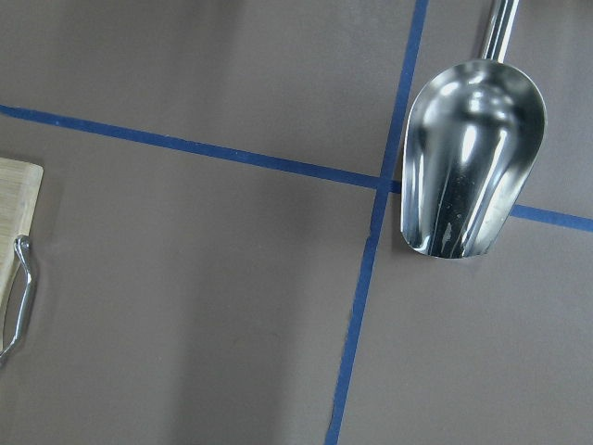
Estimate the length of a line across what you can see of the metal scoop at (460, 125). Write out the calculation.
Real span: about 9.6 cm
Endpoints: (408, 118), (542, 138)
Span in pixels = sqrt((542 - 408)^2 + (138 - 118)^2) = 135 px
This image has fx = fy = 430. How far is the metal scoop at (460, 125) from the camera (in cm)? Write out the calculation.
Depth = focal length * real span / span in pixels = 430 * 9.6 / 135 = 30.6 cm
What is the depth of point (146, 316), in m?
0.36
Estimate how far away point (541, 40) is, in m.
0.35
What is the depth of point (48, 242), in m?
0.37
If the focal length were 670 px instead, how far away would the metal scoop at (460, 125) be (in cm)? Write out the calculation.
Depth = focal length * real span / span in pixels = 670 * 9.6 / 135 = 47.6 cm
